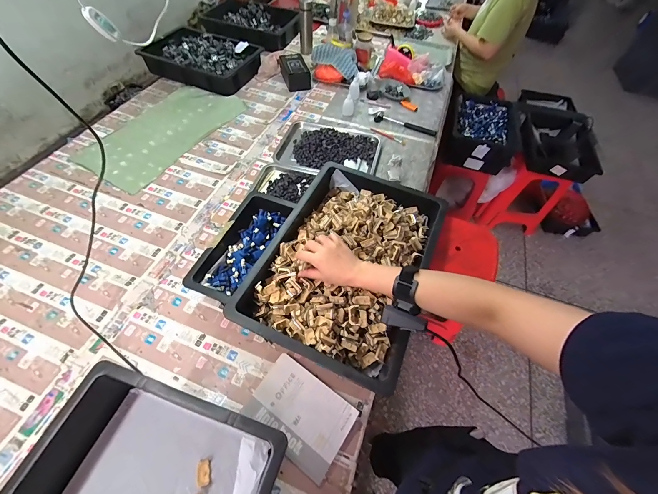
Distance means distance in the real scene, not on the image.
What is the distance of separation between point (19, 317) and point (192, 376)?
1.486 ft

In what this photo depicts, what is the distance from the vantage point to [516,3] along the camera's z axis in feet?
4.75

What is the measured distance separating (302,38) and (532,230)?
6.243 feet

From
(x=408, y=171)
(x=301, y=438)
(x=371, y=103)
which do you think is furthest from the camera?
(x=371, y=103)

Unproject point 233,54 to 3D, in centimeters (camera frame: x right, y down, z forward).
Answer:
(-44.7, -90.0, 131.7)

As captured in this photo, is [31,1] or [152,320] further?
[31,1]

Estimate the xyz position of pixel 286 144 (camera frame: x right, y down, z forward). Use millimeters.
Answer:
(-162, -387, 1071)

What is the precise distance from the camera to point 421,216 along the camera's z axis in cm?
69.6

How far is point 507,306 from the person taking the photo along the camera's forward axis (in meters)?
0.32

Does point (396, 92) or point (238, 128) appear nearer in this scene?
point (238, 128)

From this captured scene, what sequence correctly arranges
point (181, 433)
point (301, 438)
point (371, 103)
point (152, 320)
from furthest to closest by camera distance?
1. point (371, 103)
2. point (152, 320)
3. point (301, 438)
4. point (181, 433)

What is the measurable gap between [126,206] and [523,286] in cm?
198.2

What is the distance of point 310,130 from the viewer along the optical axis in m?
1.11

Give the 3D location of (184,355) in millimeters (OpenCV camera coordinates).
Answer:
(-327, 246, 638)

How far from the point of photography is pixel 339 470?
532 millimetres

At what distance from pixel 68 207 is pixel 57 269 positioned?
0.734 feet

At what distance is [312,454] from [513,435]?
47.74 inches

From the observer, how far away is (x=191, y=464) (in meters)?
0.43

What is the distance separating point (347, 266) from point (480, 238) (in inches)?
35.53

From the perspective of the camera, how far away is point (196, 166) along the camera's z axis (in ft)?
3.22

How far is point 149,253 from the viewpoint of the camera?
78.4cm

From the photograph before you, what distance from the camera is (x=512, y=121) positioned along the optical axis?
155.0 centimetres

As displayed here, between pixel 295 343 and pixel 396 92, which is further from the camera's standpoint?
pixel 396 92
